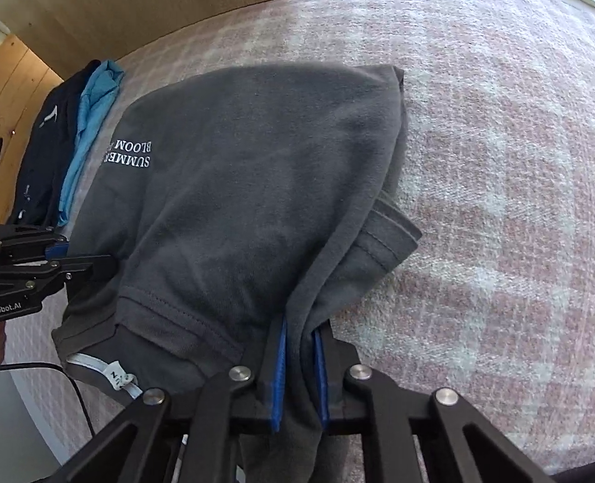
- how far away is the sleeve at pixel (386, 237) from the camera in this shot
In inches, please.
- about 4.6 inches
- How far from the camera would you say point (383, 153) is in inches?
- about 4.8 inches
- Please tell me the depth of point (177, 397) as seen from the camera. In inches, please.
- about 2.8 inches
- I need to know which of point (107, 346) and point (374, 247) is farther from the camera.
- point (107, 346)
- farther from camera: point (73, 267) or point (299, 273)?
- point (73, 267)
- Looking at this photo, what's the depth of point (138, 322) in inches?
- about 4.9 inches
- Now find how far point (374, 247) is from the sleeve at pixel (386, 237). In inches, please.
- about 0.3 inches
